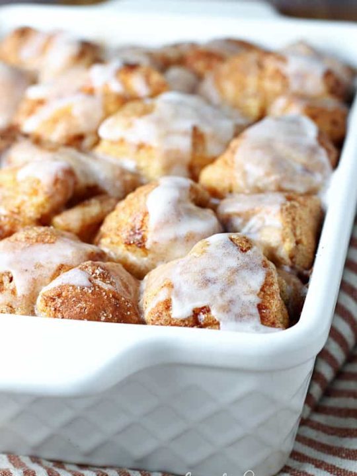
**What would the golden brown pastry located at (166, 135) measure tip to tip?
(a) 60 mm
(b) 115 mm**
a

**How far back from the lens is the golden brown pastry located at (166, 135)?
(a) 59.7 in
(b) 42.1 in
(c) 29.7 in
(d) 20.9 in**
d

